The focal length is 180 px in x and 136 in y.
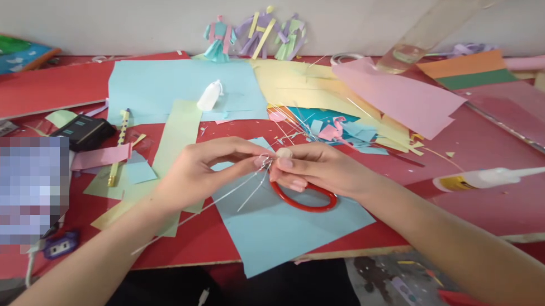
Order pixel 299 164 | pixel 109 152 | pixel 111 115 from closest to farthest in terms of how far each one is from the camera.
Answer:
1. pixel 299 164
2. pixel 109 152
3. pixel 111 115

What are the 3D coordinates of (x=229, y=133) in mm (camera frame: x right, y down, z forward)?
(-74, -44, 304)

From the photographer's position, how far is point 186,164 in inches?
5.94

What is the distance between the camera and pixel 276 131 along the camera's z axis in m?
0.329

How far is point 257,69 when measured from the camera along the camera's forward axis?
41.6 centimetres

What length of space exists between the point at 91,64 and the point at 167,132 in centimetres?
28.3

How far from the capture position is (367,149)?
35.0 centimetres

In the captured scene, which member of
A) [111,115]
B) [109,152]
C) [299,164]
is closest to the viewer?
[299,164]

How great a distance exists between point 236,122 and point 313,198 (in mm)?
202

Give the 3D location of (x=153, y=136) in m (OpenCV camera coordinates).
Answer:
(-0.198, -0.035, 0.264)

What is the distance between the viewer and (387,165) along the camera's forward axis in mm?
347

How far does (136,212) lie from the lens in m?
0.151

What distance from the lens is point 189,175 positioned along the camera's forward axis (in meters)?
0.153

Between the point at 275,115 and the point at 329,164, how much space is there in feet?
0.630

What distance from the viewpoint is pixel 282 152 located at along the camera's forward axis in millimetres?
197

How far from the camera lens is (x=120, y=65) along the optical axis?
1.004ft

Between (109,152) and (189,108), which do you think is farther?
(189,108)

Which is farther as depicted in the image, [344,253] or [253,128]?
[253,128]

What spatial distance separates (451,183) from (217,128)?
1.159 ft

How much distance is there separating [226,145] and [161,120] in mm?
203

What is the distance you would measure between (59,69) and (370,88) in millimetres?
680

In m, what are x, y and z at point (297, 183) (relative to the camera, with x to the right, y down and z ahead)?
(0.024, 0.041, 0.199)

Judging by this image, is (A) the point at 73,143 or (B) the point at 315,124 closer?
(A) the point at 73,143
